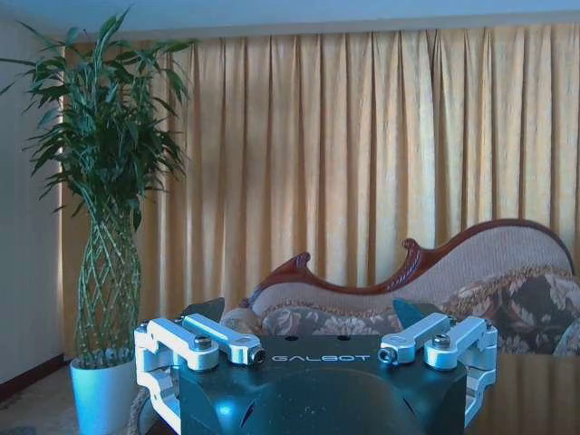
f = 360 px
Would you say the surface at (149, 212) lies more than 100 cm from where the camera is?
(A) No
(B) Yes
B

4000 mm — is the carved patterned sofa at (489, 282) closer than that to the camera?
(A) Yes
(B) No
A

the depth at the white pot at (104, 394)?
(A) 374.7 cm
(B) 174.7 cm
B

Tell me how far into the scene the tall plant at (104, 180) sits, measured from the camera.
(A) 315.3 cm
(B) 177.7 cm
B

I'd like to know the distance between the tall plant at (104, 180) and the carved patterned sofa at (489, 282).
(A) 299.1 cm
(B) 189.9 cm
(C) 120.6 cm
B

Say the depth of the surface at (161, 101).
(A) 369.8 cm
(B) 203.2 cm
B

